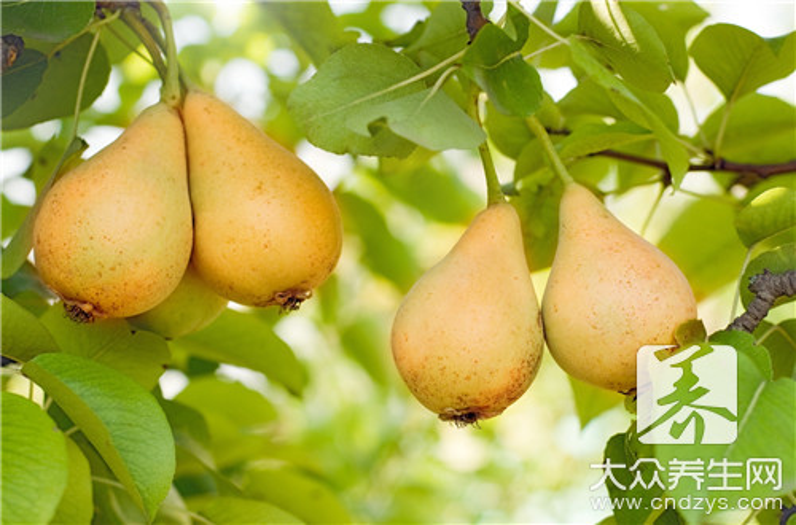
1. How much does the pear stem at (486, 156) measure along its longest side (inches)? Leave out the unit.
2.0
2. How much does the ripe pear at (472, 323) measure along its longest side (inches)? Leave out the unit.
3.4
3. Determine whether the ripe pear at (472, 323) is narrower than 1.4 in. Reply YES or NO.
NO
